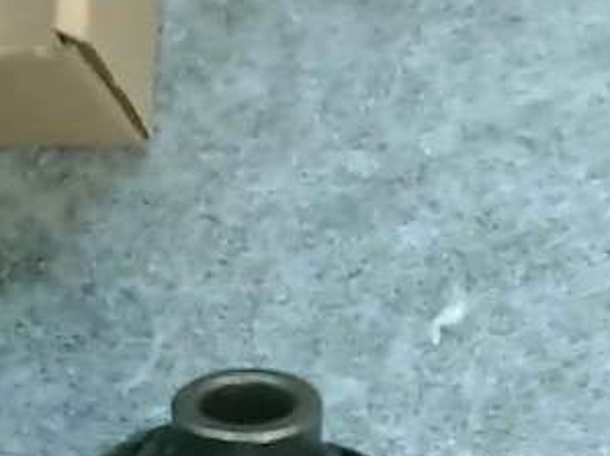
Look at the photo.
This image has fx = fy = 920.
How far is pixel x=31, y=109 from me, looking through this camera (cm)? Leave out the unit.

16.2

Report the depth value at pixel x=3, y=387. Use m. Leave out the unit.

0.178

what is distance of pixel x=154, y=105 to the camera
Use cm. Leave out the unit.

18.7

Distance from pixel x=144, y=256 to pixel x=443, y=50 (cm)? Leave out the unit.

7.3

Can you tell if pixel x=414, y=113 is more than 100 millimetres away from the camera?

Yes.

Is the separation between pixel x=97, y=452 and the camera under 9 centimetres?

No.

